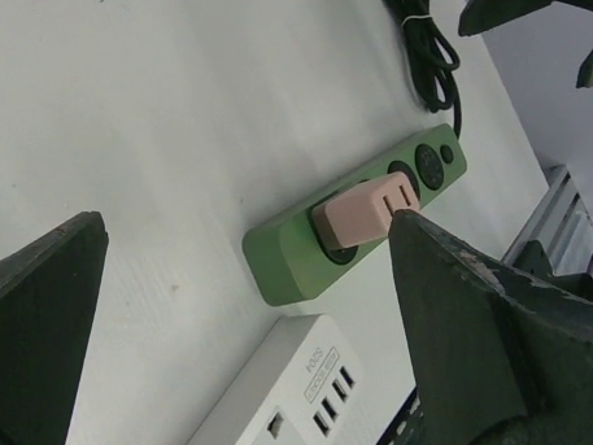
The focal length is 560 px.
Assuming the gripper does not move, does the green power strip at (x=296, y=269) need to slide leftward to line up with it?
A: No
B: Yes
B
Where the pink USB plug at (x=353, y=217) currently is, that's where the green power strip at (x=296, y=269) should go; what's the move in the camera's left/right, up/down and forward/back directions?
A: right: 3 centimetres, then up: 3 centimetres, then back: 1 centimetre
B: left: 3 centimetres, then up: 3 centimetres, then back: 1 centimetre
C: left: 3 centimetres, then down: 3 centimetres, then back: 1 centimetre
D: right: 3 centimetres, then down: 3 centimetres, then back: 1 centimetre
A
